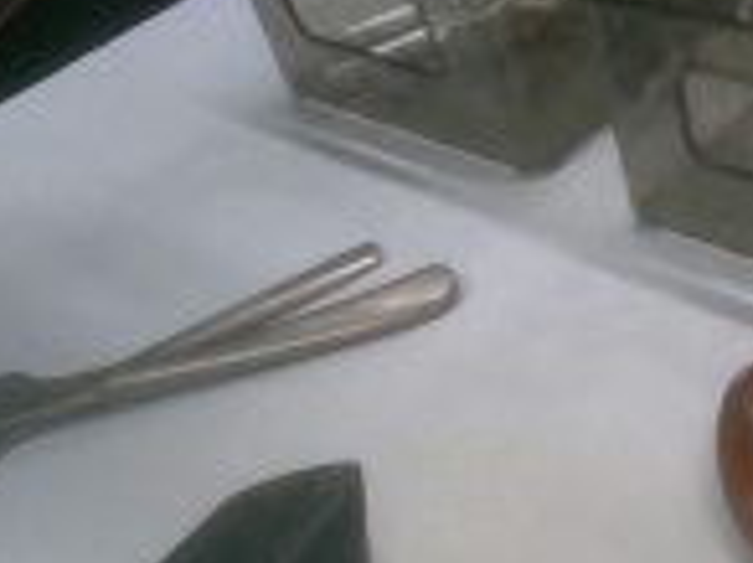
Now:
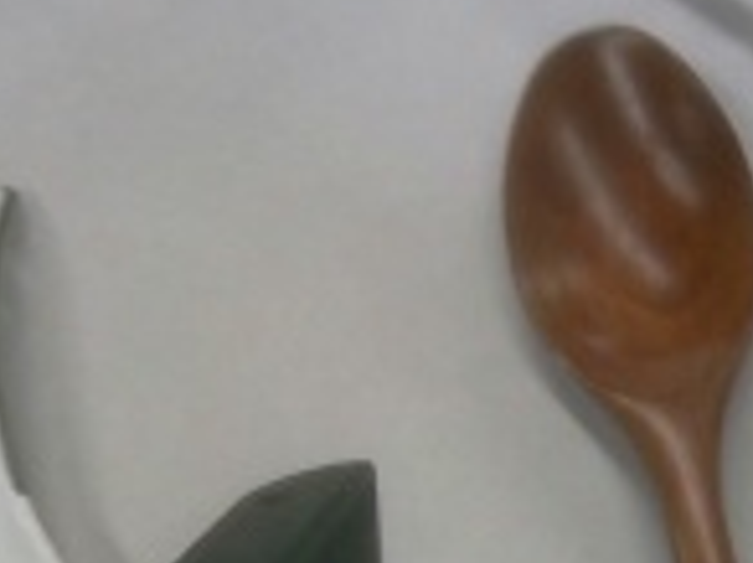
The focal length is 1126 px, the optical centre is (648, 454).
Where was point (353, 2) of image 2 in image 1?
[575, 379]
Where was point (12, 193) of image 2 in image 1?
hidden
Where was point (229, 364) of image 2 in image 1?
out of view
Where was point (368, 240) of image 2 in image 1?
[614, 521]
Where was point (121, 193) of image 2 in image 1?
[425, 517]
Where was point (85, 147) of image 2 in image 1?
[393, 492]
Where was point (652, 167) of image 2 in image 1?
out of view
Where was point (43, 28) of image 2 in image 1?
[353, 424]
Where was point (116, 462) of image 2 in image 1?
out of view
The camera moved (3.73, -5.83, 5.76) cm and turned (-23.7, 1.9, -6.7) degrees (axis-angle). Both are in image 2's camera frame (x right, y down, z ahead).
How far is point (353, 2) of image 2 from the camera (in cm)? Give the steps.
In image 1: (575, 379)
Lens distortion: small
With the camera's turn undone = (575, 379) rotated by (23.7, -1.9, 6.7) degrees = (566, -144)
Disparity in x = 566 - 353 = 213 px
Pixels from centre = 566 - 648 = -82 px
Depth = (focal length · move right - pixels from centre · move ahead) / disparity = (1126 · 3.73 - (-82) · 5.76) / 213 = (4199.98 - (-472.32)) / 213 = 4672.3 / 213 = 21.9 cm
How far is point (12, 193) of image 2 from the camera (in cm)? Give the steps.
In image 1: hidden, so can't triangulate
Depth ≈ 21.0 cm
